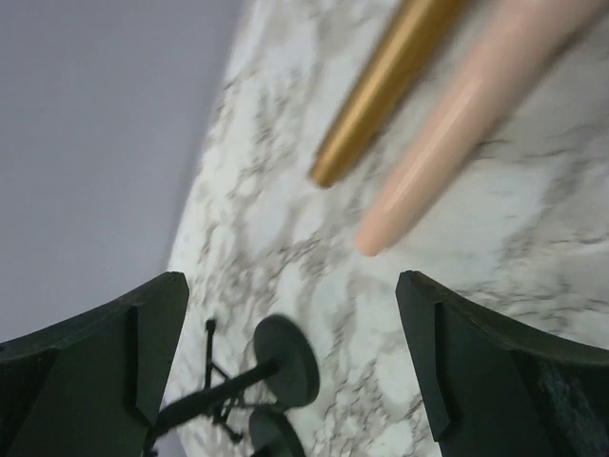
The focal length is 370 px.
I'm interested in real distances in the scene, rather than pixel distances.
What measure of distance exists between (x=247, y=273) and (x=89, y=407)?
0.400 m

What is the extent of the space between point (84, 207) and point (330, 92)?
1.244 ft

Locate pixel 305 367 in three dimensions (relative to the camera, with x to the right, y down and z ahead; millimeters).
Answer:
(-1, 144, 394)

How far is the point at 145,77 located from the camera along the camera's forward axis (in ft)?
1.334

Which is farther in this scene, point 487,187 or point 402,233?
point 402,233

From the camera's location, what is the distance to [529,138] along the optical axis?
21.0 centimetres

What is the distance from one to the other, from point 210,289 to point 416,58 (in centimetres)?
45.2

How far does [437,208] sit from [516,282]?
69mm

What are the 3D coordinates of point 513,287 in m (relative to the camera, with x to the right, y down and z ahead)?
(0.129, 0.035, 0.232)

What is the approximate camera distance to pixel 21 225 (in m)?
0.469

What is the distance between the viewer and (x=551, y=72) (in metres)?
0.197

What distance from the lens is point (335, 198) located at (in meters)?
0.337

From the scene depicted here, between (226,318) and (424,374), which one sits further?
(226,318)

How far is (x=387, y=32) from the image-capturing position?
227 millimetres

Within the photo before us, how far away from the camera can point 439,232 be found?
0.264m

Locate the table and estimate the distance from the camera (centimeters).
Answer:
[290,286], 41.2 centimeters

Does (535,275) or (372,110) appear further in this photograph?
(372,110)

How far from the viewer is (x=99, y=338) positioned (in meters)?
0.086
